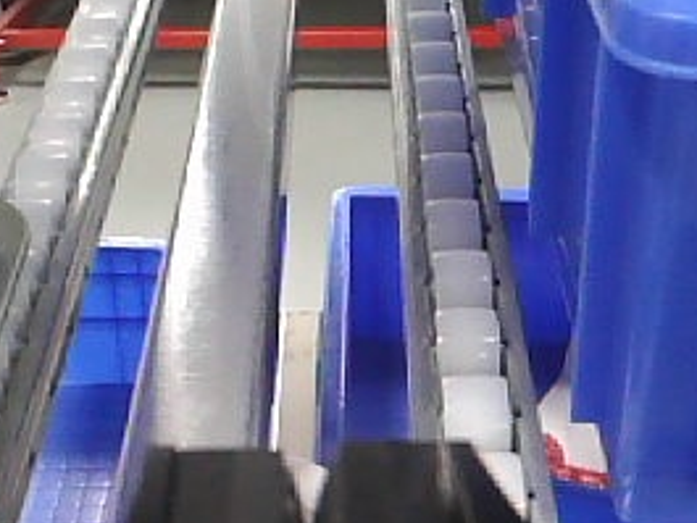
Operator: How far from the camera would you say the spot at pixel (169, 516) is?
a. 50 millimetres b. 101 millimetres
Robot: b. 101 millimetres
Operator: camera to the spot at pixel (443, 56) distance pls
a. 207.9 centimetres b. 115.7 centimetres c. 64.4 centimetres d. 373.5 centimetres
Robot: c. 64.4 centimetres
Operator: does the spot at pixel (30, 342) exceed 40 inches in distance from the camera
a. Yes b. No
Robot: b. No
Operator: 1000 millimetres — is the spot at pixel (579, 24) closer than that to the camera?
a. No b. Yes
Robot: b. Yes
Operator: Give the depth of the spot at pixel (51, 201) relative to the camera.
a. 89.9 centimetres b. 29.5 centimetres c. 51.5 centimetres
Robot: c. 51.5 centimetres
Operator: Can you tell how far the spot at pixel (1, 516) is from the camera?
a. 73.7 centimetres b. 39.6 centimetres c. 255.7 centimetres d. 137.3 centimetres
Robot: b. 39.6 centimetres
